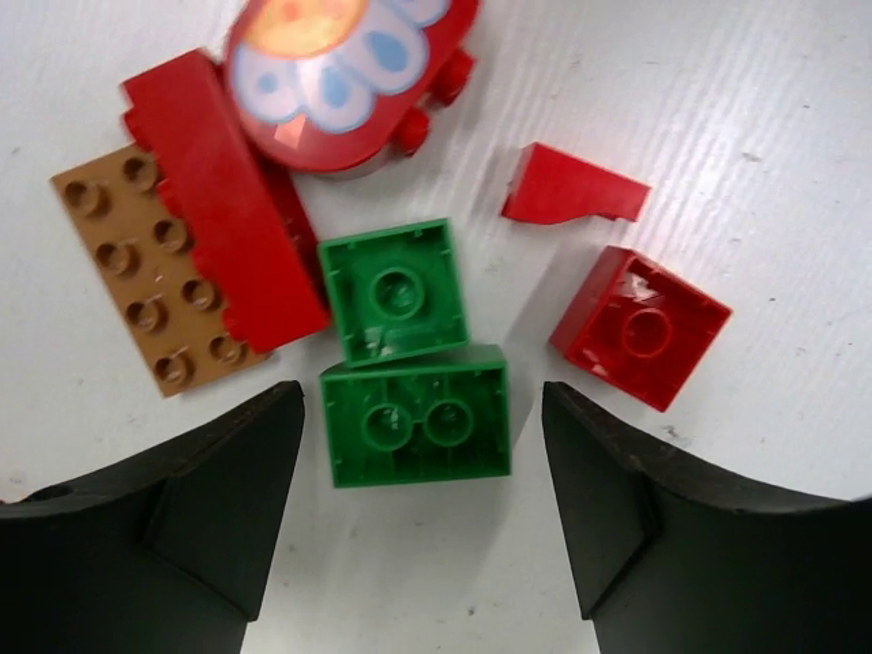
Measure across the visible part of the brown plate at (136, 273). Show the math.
Physical size ≈ 6.3 cm
Edges: (101, 156), (217, 380)
Size in pixels = sqrt((217 - 101)^2 + (380 - 156)^2) = 252 px
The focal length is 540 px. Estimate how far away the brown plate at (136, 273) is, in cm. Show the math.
Depth = focal length * physical size / size in pixels = 540 * 6.3 / 252 = 13.5 cm
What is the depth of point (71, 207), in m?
0.13
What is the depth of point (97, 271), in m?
0.14
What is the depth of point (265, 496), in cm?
12.2
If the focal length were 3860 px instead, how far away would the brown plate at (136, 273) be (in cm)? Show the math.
Depth = focal length * physical size / size in pixels = 3860 * 6.3 / 252 = 96.5 cm
